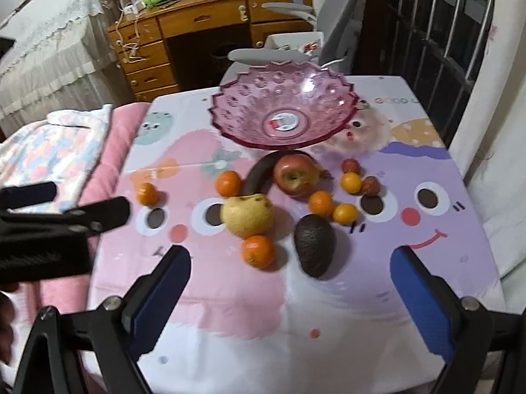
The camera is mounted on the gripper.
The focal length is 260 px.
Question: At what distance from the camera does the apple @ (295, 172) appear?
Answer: About 38.2 centimetres.

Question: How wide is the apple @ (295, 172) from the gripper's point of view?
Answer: About 6.5 centimetres.

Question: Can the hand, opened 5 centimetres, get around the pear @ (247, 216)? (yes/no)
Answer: No.

